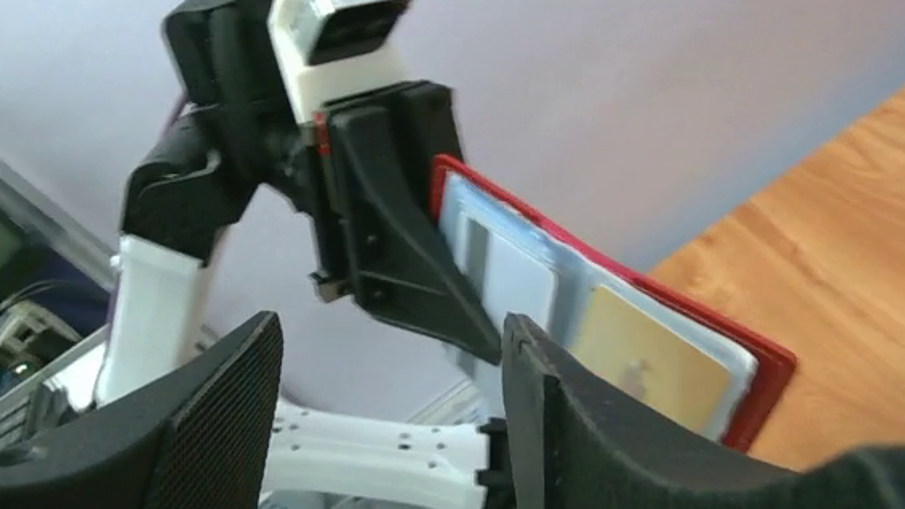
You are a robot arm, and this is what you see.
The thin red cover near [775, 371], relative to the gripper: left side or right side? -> right
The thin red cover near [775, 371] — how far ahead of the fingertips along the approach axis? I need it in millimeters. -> about 14 mm
